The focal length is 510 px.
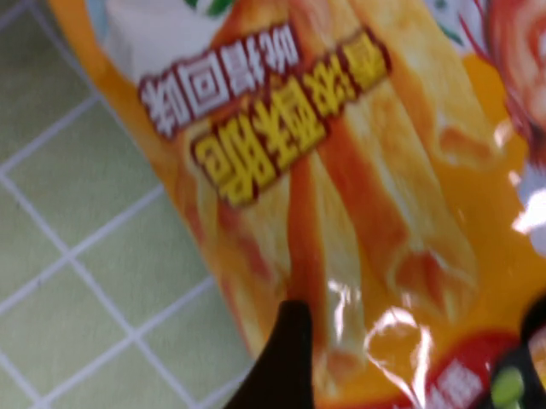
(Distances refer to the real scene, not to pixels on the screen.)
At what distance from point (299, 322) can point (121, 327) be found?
0.126 meters

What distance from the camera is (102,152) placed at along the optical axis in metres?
0.194

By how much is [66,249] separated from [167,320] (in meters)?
0.048

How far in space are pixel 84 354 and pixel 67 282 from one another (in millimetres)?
30

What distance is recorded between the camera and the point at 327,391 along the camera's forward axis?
0.404 feet

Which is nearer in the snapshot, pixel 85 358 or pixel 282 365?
pixel 282 365

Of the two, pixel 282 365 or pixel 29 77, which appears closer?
pixel 282 365

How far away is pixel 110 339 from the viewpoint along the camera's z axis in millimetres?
205

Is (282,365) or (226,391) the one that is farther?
(226,391)

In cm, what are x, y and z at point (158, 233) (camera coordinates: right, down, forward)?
(-4.3, 0.8, 19.9)

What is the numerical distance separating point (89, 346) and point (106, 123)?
0.288 ft

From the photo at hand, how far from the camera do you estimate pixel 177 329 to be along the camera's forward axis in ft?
0.672

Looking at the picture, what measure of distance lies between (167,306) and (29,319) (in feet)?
0.178

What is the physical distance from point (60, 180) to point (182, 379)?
0.092 m

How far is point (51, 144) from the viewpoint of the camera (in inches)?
7.61

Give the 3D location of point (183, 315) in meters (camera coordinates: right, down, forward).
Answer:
(-0.034, 0.041, 0.204)

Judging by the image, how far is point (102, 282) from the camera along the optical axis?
0.201 metres

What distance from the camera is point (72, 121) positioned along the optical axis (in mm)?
192

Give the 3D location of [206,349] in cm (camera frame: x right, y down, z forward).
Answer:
(-2.5, 5.5, 20.6)

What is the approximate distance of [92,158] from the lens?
19.4cm

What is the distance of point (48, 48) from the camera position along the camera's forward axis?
188mm
